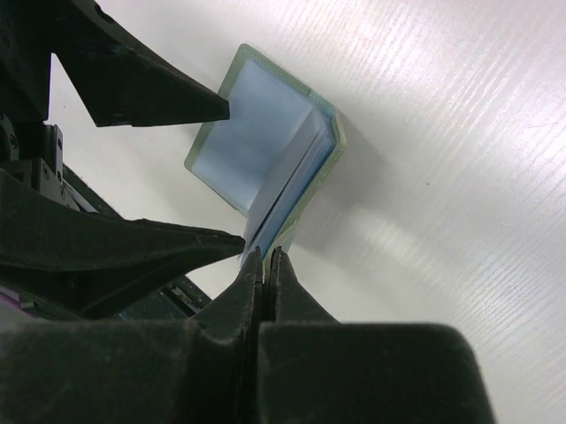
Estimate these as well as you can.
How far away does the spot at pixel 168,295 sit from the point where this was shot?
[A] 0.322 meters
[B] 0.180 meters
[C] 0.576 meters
[A]
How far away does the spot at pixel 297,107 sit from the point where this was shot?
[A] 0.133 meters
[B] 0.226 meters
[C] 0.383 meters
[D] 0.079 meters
[B]
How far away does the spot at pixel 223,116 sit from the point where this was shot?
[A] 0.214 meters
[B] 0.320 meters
[A]
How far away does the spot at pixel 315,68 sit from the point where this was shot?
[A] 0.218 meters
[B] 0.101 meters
[A]
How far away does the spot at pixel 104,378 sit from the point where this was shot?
0.031 meters
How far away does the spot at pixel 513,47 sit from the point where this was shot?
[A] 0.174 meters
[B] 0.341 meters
[A]
